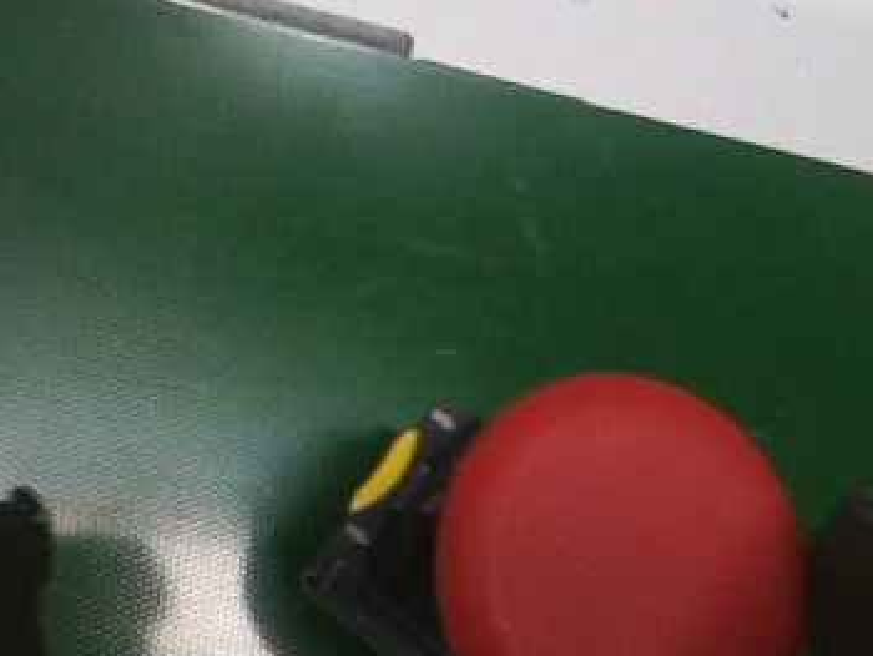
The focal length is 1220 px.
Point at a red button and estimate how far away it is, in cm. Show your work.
Position in the image: (622, 579)
Edge pixels: (437, 579), (804, 579)
Span in pixels = 804 - 437 = 367 px
True span ~ 3.7 cm
Depth = focal length * true span / span in pixels = 1220 * 3.7 / 367 = 12.3 cm
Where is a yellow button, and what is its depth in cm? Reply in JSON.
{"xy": [400, 455], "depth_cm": 15.6}
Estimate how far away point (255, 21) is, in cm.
19.9
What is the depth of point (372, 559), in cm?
15.1
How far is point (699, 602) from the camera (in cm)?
12.1
